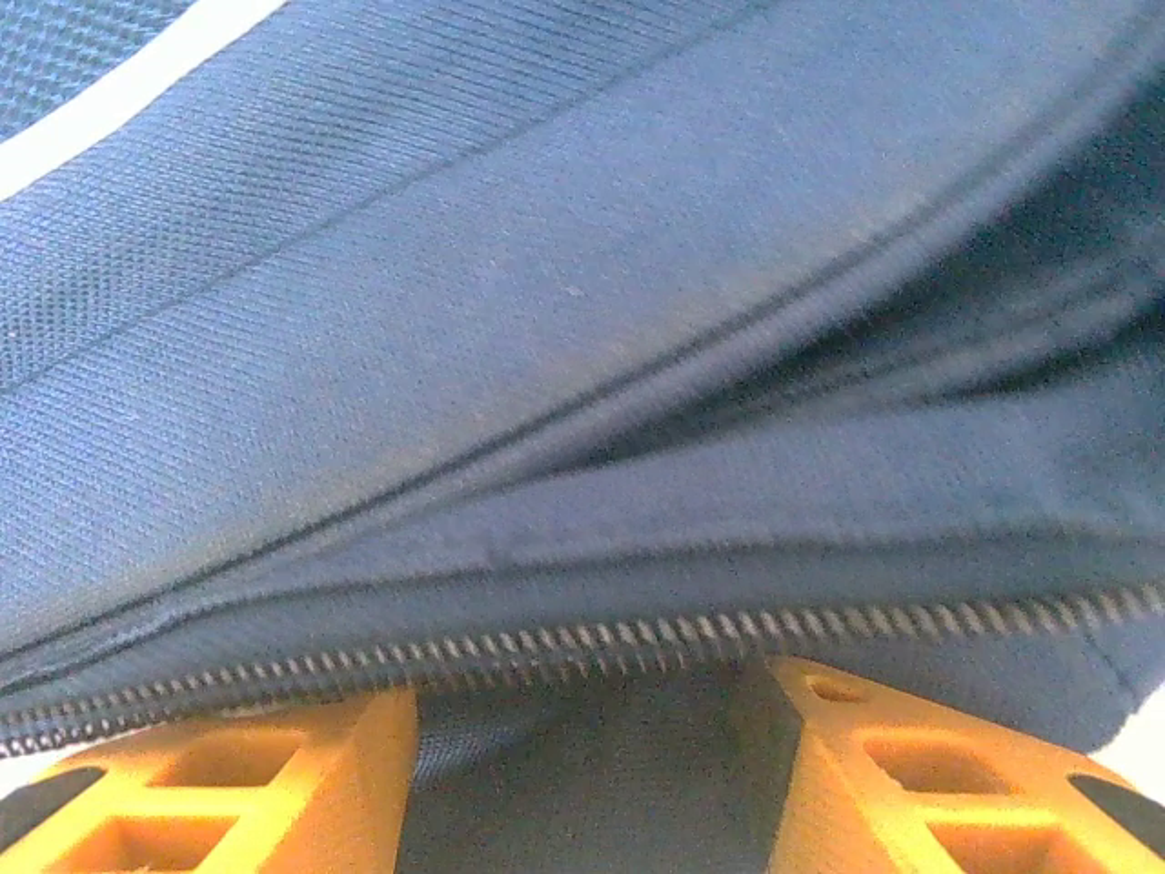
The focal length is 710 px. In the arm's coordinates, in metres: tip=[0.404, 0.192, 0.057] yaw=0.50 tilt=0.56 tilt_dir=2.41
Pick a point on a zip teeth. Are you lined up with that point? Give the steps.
Zip teeth: at (559, 654)
Spot straight below the gripper: (604, 688)
Gap right in the image: about 0.003 m
Gap up in the image: about 0.013 m
Image right, in the arm's axes = (cos(yaw), sin(yaw)) = (cos(0.50), sin(0.50)) = (0.878, 0.479)
Image up, in the arm's axes = (-sin(yaw), cos(yaw)) = (-0.479, 0.878)
Move = gap right * image right + gap up * image up = 0.003 * (0.878, 0.479) + 0.013 * (-0.479, 0.878) = (-0.004, 0.013) m
Goal = tip + move = (0.404, 0.192) + (-0.004, 0.013) = (0.400, 0.205) m
Distance to move = sqrt((-0.004)^2 + 0.013^2) = 0.014 m
Lined up (within 0.02 m)? 0.014 < 0.02, so yes
